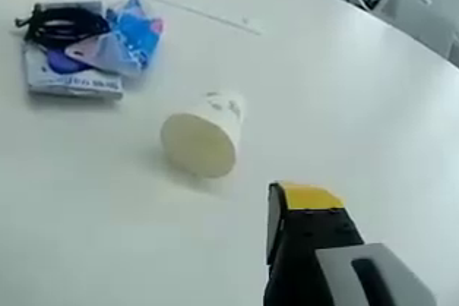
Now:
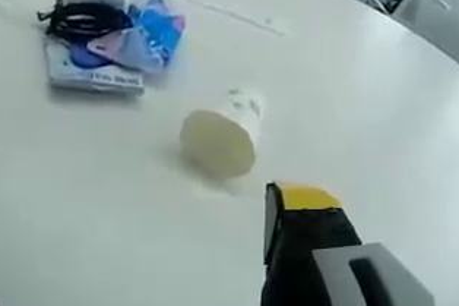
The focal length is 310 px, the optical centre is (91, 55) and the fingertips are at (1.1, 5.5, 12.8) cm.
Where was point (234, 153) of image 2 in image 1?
[215, 154]
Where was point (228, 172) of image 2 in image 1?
[209, 173]
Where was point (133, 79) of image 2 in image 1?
[112, 83]
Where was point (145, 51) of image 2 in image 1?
[123, 56]
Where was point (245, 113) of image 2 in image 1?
[225, 114]
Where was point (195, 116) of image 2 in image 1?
[174, 119]
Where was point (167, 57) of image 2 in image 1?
[145, 61]
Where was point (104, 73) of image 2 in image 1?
[83, 78]
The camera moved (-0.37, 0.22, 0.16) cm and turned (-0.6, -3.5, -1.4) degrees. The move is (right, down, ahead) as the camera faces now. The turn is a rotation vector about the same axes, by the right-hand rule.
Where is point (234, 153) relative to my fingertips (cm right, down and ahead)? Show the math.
Match in image 1: (215, 154)
Lens distortion: too large to triangulate
Depth ≈ 24.1 cm
Right of the camera ≈ 12.6 cm
Down from the camera ≈ 8.5 cm
From the fingertips = (right, down, depth) − fingertips = (12.6, 8.5, 24.1) − (1.1, 5.5, 12.8) = (11.5, 3.0, 11.3) cm
Between the fingers? no
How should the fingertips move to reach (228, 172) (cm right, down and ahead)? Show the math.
Match in image 1: (209, 173)
Lens distortion: too large to triangulate
Depth ≈ 25.1 cm
Right of the camera ≈ 12.7 cm
Down from the camera ≈ 10.7 cm
From the fingertips = (right, down, depth) − fingertips = (12.7, 10.7, 25.1) − (1.1, 5.5, 12.8) = (11.6, 5.2, 12.3) cm
Between the fingers? no
